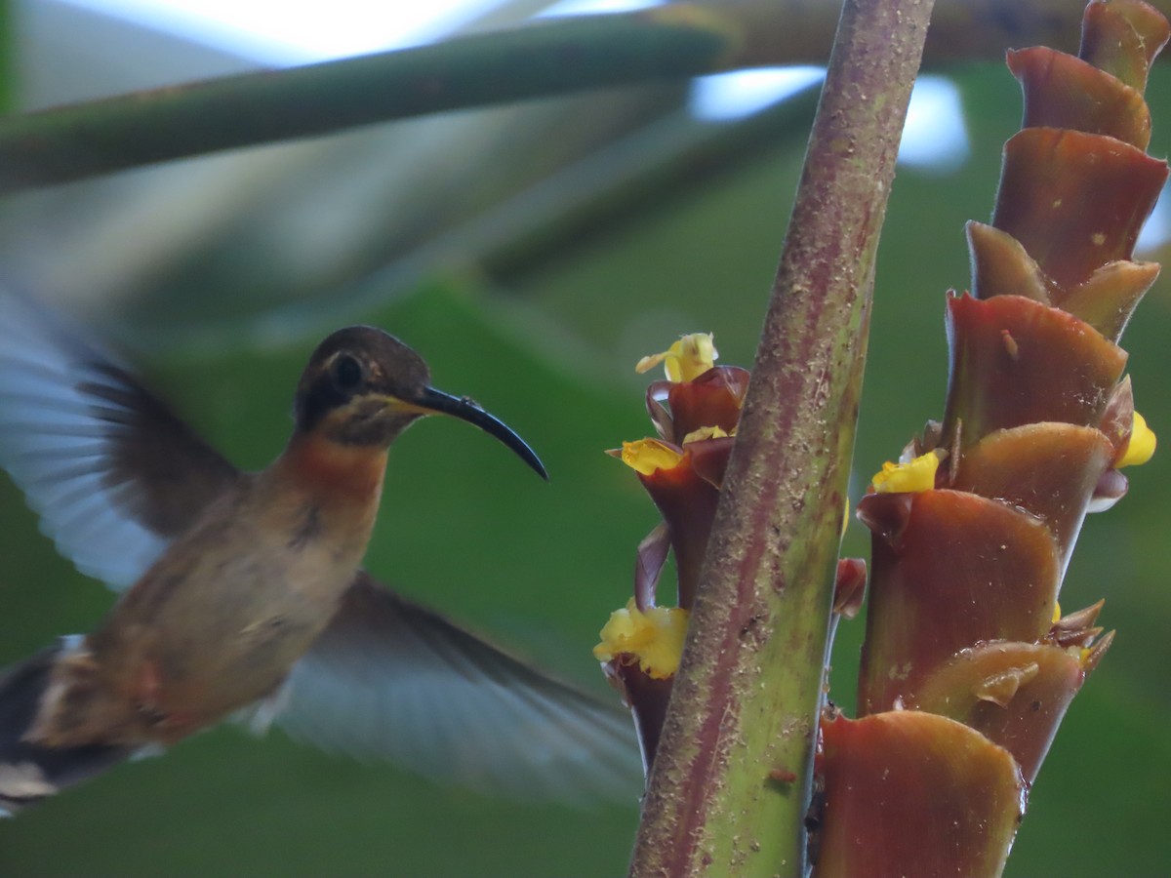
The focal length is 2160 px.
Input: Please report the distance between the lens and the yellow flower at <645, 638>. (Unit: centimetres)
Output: 41.5 cm.
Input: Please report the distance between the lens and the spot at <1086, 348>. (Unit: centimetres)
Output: 39.6 cm.
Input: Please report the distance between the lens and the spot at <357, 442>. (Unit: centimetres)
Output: 60.0 cm.
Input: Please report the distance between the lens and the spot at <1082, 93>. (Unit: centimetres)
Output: 40.3 cm.
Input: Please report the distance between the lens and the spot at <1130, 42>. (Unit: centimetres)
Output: 40.4 cm.
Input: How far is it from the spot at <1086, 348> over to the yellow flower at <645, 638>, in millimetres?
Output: 99 mm.
